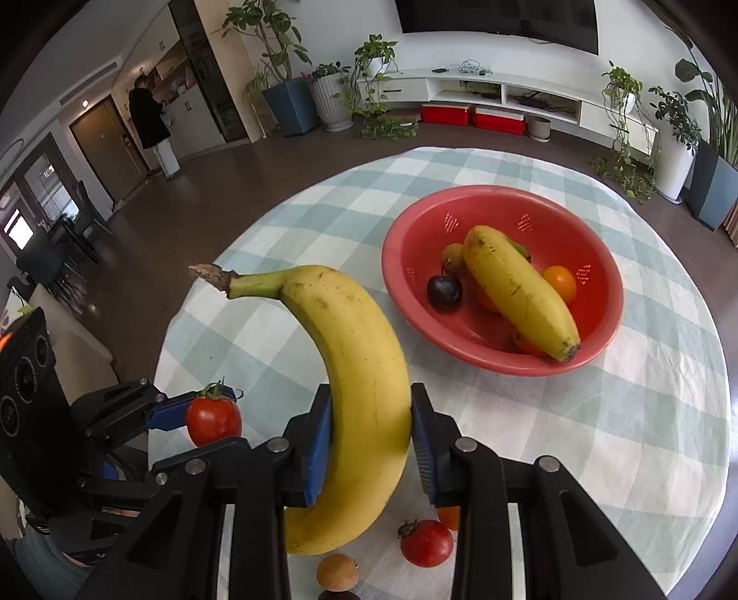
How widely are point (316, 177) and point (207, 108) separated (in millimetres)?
2191

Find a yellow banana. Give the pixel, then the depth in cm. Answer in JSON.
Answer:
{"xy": [358, 369], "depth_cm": 9.9}

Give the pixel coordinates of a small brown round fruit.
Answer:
(337, 571)

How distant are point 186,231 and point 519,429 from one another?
204.9cm

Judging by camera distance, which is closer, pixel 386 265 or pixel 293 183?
pixel 386 265

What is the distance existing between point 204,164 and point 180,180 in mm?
335

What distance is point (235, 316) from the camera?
0.913 feet

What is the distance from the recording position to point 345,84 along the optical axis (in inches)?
59.07

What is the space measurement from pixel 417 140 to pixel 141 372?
6.564 ft

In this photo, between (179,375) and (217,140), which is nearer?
(179,375)

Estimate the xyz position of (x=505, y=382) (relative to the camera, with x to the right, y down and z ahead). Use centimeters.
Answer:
(9.9, 4.5, 18.7)

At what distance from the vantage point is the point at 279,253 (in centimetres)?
31.8

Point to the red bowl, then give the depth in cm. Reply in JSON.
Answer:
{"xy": [503, 365], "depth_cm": 14.0}

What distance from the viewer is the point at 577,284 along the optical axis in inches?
7.70

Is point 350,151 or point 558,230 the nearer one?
point 558,230

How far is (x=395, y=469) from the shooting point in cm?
9.6

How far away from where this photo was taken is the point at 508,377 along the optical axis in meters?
0.188

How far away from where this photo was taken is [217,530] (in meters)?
0.052

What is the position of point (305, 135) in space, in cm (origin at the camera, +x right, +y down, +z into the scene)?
(-55.4, -157.2, 199.0)

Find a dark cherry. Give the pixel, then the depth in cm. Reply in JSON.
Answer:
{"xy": [444, 291], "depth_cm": 21.8}

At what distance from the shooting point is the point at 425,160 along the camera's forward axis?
15.50 inches
